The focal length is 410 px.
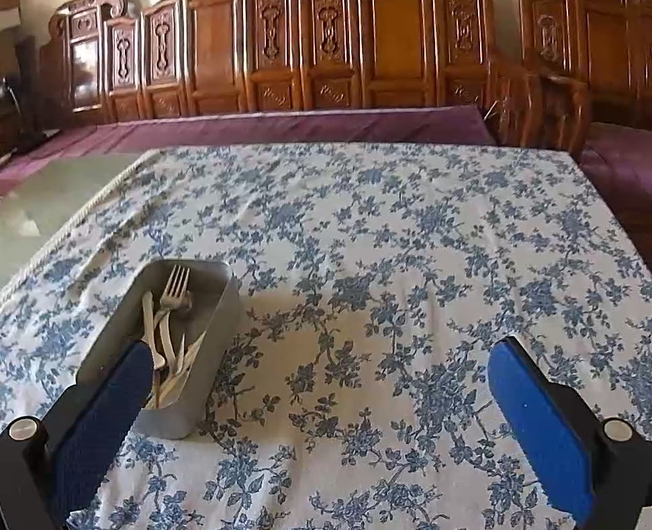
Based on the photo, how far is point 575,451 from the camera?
0.069 meters

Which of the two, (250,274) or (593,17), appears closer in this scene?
(250,274)

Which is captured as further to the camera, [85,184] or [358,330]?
[85,184]

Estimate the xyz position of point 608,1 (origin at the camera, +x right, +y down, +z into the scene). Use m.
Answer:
(1.050, -0.930, 1.017)

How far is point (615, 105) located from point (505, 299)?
1.281 metres

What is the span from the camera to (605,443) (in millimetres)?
66

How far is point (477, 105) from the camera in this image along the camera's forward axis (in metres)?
1.320

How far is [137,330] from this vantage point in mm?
456

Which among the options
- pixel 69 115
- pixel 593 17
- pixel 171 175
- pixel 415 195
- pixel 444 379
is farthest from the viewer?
pixel 69 115

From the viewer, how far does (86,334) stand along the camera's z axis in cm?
46.4

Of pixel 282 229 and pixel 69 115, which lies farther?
pixel 69 115

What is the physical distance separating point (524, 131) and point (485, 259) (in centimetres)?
52.7

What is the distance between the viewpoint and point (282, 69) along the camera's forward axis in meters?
1.408

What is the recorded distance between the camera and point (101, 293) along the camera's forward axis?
0.522 metres

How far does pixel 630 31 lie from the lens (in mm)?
1040

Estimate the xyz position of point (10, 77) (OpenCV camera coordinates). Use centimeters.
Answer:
(-149.1, -83.9, 137.0)

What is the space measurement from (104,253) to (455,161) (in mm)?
658

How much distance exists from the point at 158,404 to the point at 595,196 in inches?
29.32

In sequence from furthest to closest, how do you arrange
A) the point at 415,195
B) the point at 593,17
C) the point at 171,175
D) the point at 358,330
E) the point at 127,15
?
the point at 127,15 → the point at 593,17 → the point at 171,175 → the point at 415,195 → the point at 358,330

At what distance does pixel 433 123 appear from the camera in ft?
3.991

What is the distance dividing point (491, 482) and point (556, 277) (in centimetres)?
29.6

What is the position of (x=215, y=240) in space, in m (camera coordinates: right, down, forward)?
(-0.165, -0.035, 0.607)

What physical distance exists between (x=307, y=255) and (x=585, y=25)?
1.383 meters
